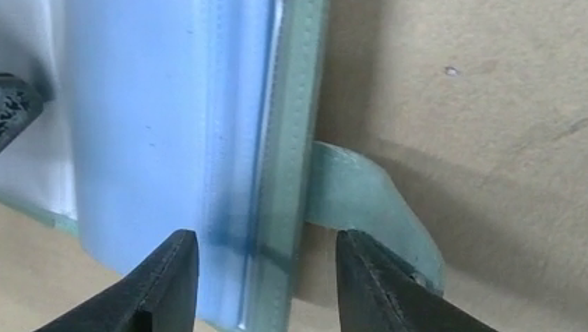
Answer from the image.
> Depth to the spot at pixel <221, 253>, please.
Roughly 0.16 metres.
> What is the true 3D distance from the spot at pixel <221, 87> to the spot at pixel <469, 124>?
Roughly 0.06 metres in a straight line.
> Report the depth value at the spot at pixel <469, 124>.
Looks like 0.14 metres.
